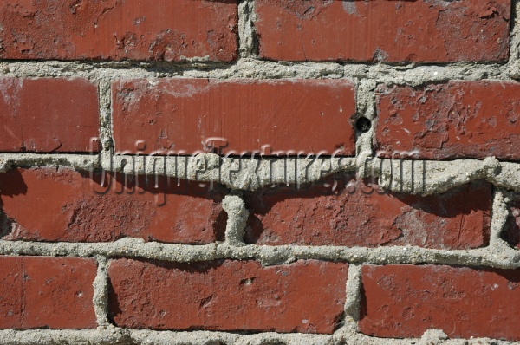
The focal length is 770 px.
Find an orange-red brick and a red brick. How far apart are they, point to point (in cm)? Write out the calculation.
Orange-red brick: at (228, 295), depth ≈ 65.4 cm
Red brick: at (369, 216), depth ≈ 64.2 cm
Difference in the image plane ≈ 13.7 cm
Depth difference = 65.4 - 64.2 = 1.2 cm
Distance = sqrt(difference in the image plane^2 + depth difference^2) = sqrt(13.7^2 + 1.2^2) = 13.8 cm
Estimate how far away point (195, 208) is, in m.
0.650
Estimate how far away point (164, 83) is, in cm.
64.0
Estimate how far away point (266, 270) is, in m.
0.649
